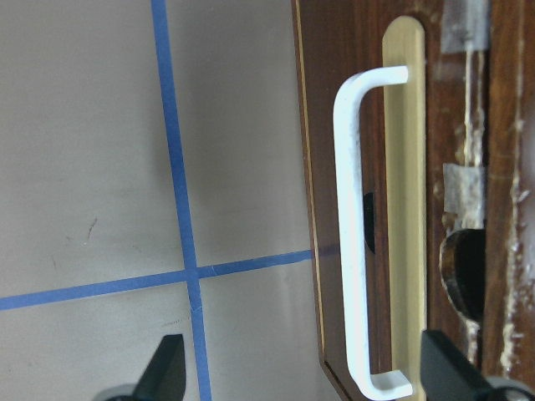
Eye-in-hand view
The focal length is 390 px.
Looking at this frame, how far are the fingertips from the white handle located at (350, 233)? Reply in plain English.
The gap between the jaw tips and the white handle located at (350, 233) is about 53 mm.
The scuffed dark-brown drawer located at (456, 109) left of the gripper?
nope
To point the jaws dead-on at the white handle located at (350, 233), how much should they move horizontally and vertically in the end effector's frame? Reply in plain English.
To line the gripper up with the white handle located at (350, 233) in its own frame, it should move 25 mm to the right and 40 mm up.
